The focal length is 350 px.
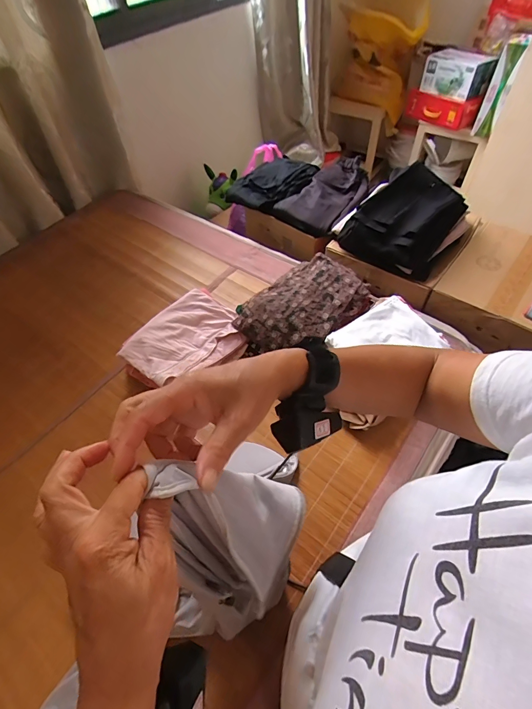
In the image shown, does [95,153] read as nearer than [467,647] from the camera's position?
No

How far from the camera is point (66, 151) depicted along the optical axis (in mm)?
1228

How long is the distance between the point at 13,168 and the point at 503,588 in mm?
1512

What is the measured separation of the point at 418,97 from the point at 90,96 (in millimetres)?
1484

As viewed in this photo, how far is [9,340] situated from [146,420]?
1022 millimetres

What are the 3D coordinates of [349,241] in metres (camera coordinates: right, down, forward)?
(0.235, -0.318, 0.988)

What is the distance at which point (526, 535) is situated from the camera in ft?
0.567

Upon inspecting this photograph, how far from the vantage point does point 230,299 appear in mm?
1060

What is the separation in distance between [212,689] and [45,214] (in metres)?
1.443

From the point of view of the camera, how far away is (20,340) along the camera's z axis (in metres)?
1.013

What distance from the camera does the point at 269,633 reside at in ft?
1.969

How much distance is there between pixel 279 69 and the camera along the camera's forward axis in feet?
5.764

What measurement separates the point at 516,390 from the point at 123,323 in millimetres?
967

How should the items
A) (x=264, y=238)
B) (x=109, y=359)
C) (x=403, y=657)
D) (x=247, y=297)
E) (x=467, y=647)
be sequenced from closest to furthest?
(x=467, y=647)
(x=403, y=657)
(x=109, y=359)
(x=247, y=297)
(x=264, y=238)

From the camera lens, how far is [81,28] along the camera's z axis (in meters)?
1.047

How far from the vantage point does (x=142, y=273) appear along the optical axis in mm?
1135

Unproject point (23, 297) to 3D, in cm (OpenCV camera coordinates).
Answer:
(-73.7, -17.2, 107.2)

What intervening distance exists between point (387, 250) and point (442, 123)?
58.82 inches

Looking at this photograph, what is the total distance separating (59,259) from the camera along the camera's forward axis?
1.157m

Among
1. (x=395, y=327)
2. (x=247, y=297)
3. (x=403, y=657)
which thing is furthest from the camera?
(x=247, y=297)

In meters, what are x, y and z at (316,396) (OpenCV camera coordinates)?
(0.045, 0.038, 0.314)

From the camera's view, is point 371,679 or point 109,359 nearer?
point 371,679

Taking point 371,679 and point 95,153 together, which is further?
point 95,153
